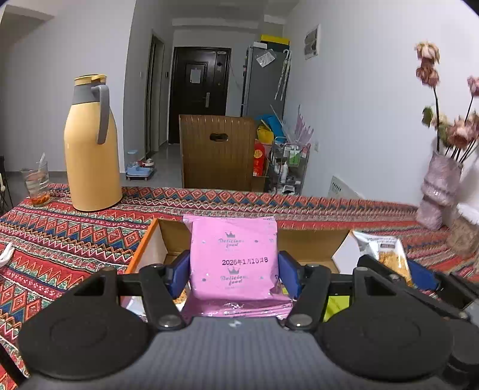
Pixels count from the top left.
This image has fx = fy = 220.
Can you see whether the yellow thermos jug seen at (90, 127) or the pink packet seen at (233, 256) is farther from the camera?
yellow thermos jug
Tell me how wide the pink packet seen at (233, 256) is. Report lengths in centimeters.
5.6
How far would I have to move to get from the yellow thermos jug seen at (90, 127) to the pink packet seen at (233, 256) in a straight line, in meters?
0.425
